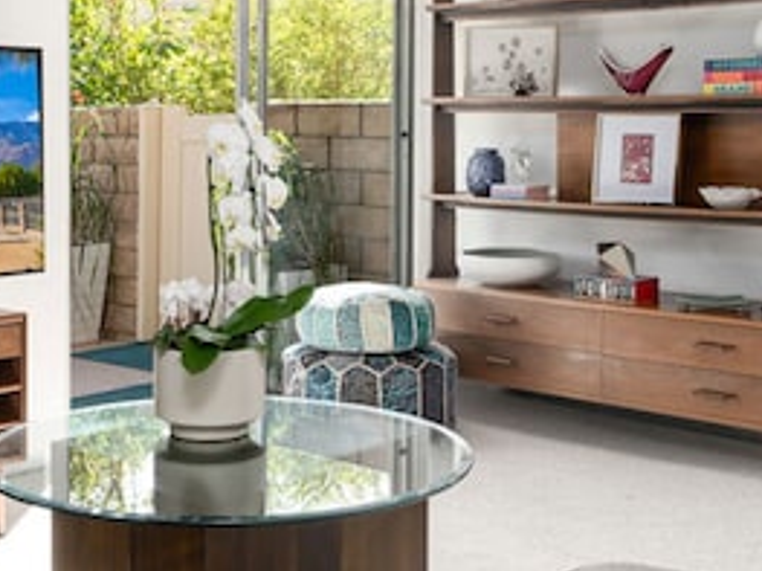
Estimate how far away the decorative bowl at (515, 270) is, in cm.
499.2
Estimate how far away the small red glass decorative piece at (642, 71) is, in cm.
479.7
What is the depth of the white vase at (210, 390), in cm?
268.6
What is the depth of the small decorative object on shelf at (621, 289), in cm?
465.0
